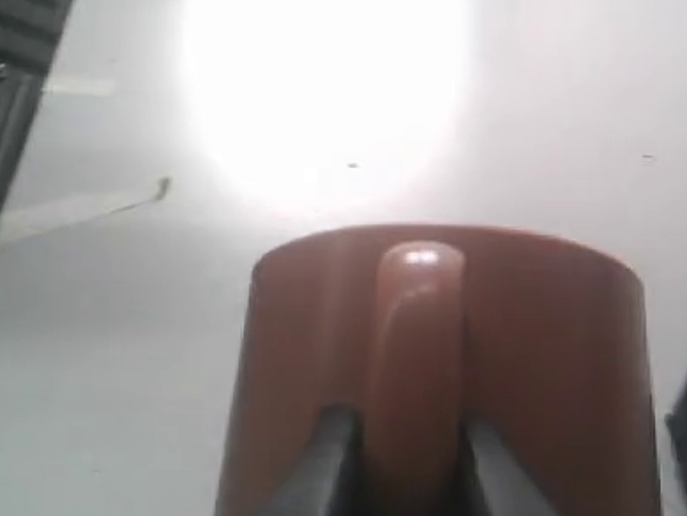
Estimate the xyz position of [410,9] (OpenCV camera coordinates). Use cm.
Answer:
(5.2, -19.3, 67.4)

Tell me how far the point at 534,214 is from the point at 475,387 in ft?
1.169

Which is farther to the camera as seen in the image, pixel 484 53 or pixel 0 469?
pixel 484 53

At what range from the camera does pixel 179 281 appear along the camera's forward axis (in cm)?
38.4

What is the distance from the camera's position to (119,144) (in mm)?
470

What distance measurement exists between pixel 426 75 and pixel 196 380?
1.043 feet

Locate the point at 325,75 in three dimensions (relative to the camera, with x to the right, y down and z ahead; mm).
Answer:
(-11, -119, 566)

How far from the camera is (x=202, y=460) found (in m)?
0.308

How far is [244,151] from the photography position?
47.9 centimetres

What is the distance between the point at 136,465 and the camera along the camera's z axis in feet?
0.999

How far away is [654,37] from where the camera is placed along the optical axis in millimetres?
681

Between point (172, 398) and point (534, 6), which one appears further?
point (534, 6)

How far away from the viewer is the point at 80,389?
32.9 centimetres

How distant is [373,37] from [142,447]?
39.4 centimetres

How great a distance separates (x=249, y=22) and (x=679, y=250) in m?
0.341

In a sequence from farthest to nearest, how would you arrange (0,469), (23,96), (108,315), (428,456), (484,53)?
(484,53) → (23,96) → (108,315) → (0,469) → (428,456)

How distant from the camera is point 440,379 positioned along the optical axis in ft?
0.331

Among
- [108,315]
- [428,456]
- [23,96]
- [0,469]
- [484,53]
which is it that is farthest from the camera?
[484,53]

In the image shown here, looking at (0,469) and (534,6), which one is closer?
(0,469)

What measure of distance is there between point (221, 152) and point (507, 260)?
1.217 ft

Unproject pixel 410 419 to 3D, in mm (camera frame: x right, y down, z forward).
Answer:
(8, 19, 100)

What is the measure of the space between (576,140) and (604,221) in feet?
0.290

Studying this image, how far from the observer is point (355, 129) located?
20.14 inches
